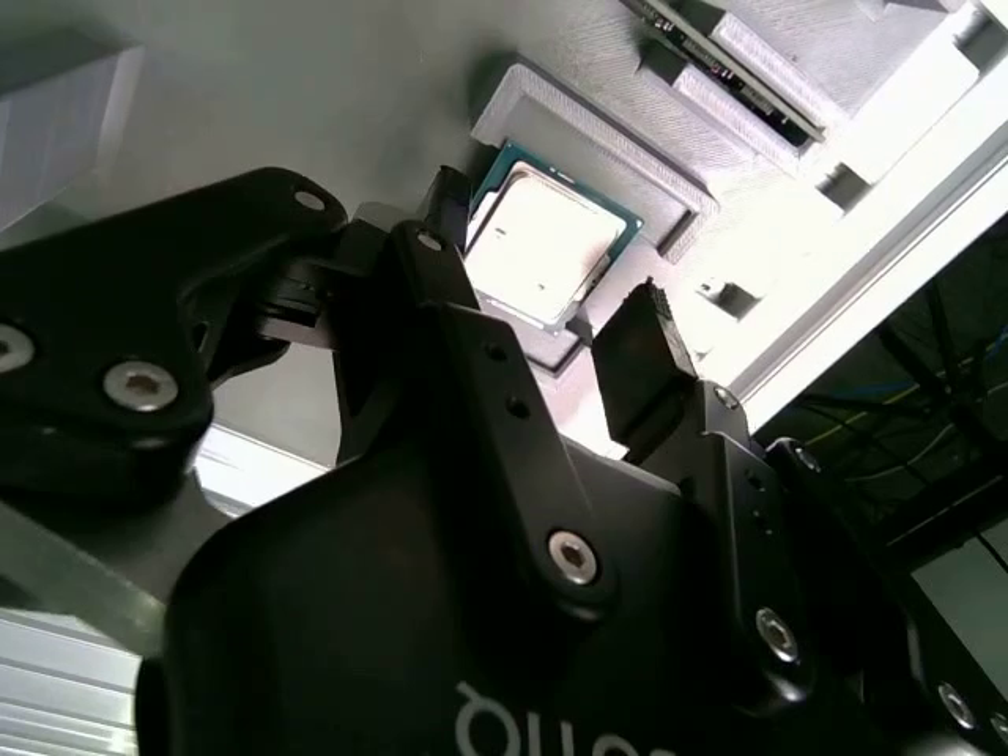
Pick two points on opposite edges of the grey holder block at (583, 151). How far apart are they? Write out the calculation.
Actual size ≈ 5.6 cm
Endpoints: (492, 94), (702, 226)
Size in the image = √((702 − 492)² + (226 − 94)²) = 248 px
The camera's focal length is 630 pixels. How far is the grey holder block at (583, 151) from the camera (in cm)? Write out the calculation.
Depth = focal length × actual size / size in the image = 630 × 5.6 / 248 = 14.2 cm
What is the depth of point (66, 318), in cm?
6.6
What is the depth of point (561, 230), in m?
0.143
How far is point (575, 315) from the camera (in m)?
0.166
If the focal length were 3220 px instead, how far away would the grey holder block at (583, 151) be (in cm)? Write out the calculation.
Depth = focal length × actual size / size in the image = 3220 × 5.6 / 248 = 72.7 cm
